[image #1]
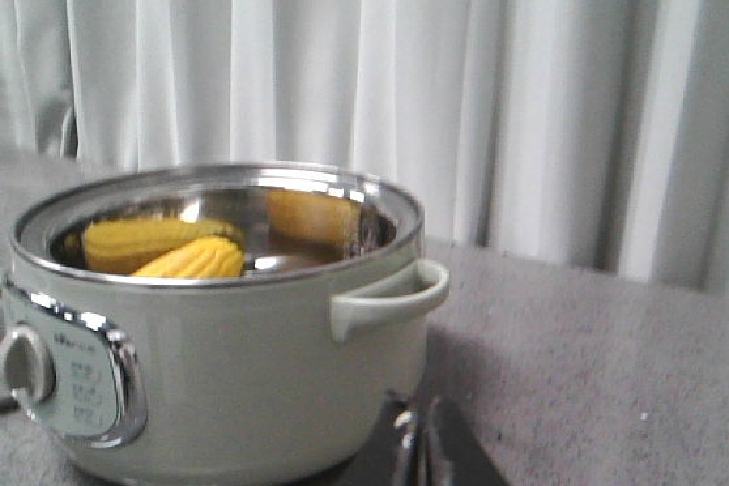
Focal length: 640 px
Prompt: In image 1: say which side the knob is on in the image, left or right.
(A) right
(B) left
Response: B

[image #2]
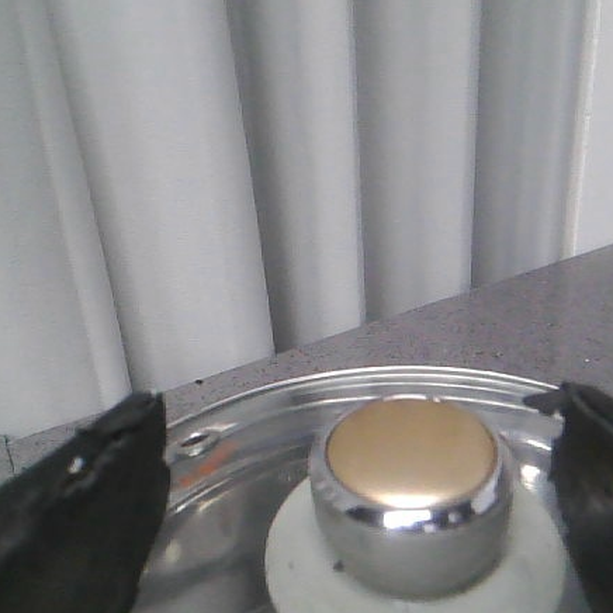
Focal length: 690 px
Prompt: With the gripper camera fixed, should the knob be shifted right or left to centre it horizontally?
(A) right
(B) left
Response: B

